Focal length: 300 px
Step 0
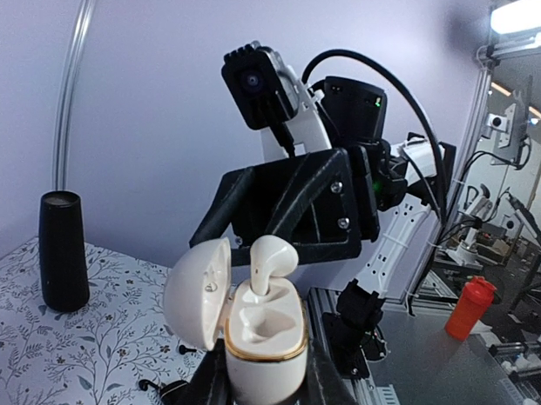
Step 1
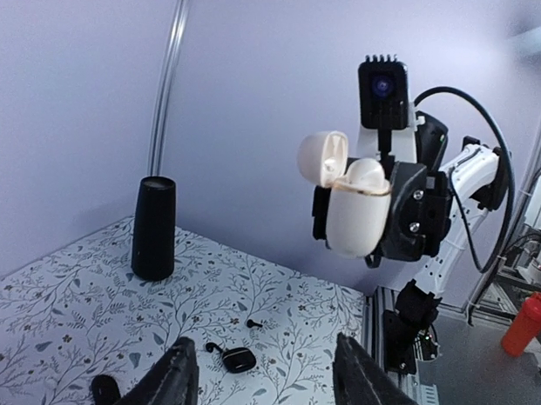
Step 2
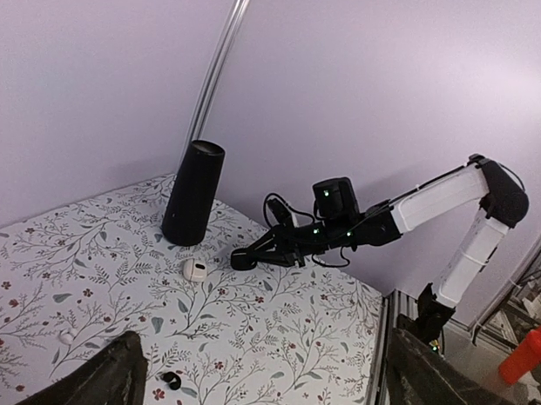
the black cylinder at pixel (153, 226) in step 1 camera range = 55 cm.
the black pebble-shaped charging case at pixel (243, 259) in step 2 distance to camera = 57 cm.
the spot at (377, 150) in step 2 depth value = 69 cm.
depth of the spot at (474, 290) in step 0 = 62 cm.
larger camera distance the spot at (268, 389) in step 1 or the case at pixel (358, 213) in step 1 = The spot at (268, 389) in step 1.
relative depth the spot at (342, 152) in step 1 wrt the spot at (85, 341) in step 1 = -27 cm.
